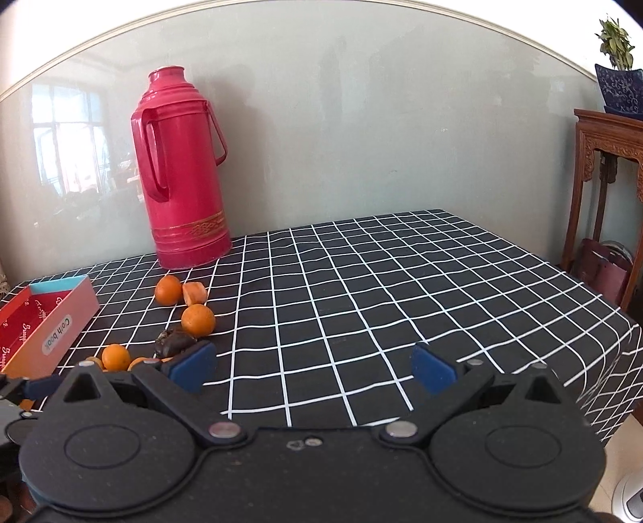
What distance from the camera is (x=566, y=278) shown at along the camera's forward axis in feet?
1.047

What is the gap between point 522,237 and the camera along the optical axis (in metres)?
0.779

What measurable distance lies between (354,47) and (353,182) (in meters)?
0.311

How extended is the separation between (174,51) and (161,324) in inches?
21.31

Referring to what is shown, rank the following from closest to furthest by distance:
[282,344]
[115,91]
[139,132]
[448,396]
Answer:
1. [448,396]
2. [282,344]
3. [139,132]
4. [115,91]

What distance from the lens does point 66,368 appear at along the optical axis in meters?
0.251

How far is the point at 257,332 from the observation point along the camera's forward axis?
309 millimetres

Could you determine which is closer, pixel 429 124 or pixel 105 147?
pixel 105 147

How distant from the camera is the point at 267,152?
1.866ft

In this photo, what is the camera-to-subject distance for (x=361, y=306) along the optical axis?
0.336 meters

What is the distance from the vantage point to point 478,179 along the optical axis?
2.209 ft

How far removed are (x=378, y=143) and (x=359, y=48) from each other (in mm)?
224

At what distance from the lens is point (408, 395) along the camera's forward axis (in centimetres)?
21.2

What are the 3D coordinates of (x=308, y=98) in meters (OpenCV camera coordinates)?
(-0.011, -0.357, 0.538)

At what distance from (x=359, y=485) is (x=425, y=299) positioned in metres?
0.316

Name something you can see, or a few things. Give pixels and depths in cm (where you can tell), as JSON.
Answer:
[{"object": "carved wooden stand", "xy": [585, 144]}, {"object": "potted plant", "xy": [619, 76]}, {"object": "fruits", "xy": [196, 320], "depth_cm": 29.2}]

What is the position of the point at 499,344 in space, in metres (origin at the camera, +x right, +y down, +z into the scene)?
(0.178, 0.068, 0.241)

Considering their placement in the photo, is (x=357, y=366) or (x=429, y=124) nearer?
(x=357, y=366)
